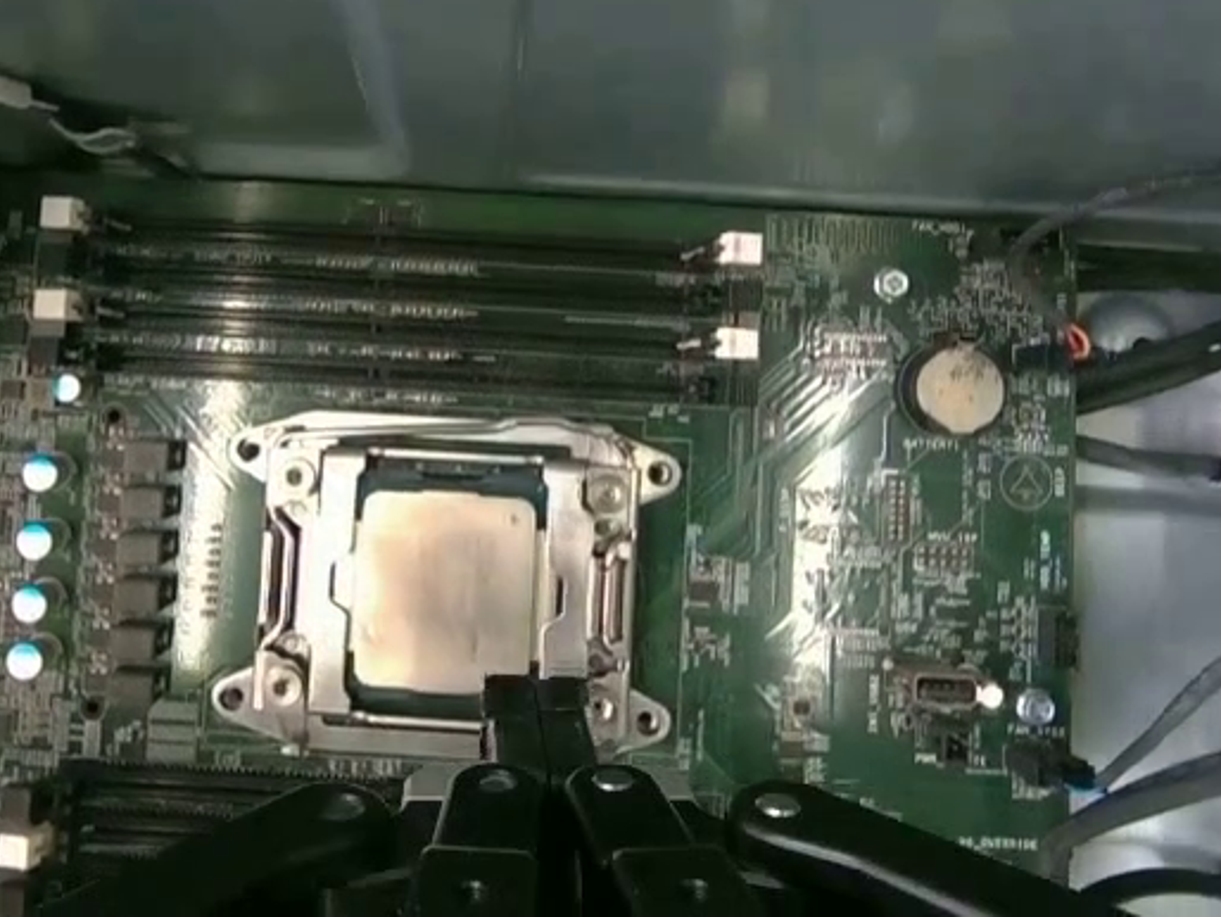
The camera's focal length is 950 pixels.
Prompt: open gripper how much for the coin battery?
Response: approx. 2.3 cm

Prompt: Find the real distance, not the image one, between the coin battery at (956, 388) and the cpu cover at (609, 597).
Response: approx. 9.1 cm

